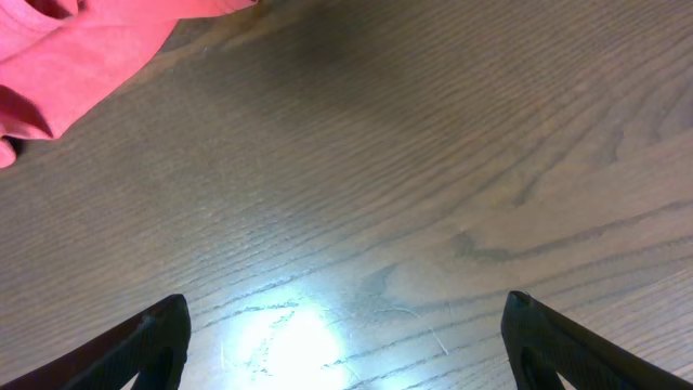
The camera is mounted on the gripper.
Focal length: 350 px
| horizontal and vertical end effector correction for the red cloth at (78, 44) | Left by 17.4 centimetres, up by 6.5 centimetres. |
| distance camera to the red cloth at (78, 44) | 22.7 centimetres. |
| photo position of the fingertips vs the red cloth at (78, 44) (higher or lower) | Lower. |
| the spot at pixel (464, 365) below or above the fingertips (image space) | Below. |
